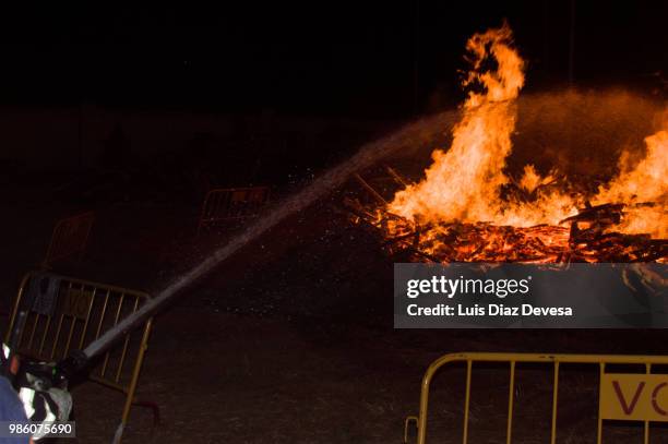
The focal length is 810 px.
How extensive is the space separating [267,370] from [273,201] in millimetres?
8202

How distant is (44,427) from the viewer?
10.3 feet

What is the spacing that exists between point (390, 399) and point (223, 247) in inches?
253

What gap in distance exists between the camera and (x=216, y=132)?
24391 millimetres

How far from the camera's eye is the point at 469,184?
32.6 ft

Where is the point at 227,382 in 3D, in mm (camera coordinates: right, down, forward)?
(-861, 1298, 6535)

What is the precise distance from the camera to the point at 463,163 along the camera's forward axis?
10164mm

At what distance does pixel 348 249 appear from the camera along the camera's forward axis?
31.8 ft

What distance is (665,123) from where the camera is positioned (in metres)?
10.4

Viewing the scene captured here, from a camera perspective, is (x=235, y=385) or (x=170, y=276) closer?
(x=235, y=385)

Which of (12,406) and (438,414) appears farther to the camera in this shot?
(438,414)

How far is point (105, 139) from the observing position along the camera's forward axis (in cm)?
2345

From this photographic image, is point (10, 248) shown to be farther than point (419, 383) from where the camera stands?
Yes

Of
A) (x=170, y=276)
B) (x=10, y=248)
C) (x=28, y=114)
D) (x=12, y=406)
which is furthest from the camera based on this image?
(x=28, y=114)

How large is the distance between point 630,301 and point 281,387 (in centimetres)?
390

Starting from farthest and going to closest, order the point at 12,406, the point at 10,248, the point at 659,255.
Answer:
the point at 10,248 > the point at 659,255 > the point at 12,406

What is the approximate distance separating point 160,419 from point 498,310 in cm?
400

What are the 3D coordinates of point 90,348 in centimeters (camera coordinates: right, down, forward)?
(-138, 72, 457)

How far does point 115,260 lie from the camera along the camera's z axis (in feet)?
38.5

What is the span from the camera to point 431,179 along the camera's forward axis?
394 inches

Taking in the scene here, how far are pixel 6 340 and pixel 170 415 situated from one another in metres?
1.40

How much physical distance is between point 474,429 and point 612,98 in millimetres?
8184

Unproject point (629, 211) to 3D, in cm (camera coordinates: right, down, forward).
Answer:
(327, -12, 894)
